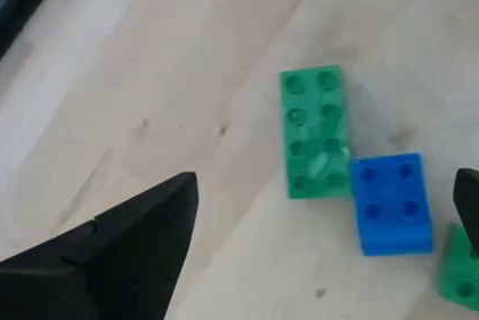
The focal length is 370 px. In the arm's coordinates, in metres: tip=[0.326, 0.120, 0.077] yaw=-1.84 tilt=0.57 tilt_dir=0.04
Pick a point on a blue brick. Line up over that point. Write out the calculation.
Blue brick: at (390, 202)
Where the gripper would land: (338, 184)
Error right in the image ≈ 0.023 m
Error up in the image ≈ -0.008 m
Image right, in the arm's axes = (cos(yaw), sin(yaw)) = (cos(-1.84), sin(-1.84)) = (-0.266, -0.964)
Image up, in the arm's axes = (-sin(yaw), cos(yaw)) = (0.964, -0.266)
Move = error right × image right + error up × image up = 0.023 × (-0.266, -0.964) + (-0.008) × (0.964, -0.266) = (-0.014, -0.020) m
New position = tip + move = (0.326, 0.120) + (-0.014, -0.020) = (0.312, 0.100) m
Length of the move = √((-0.014)² + (-0.020)²) = 0.024 m
Lined up to begin with (within 0.02 m)? 0.024 ≥ 0.02, so no
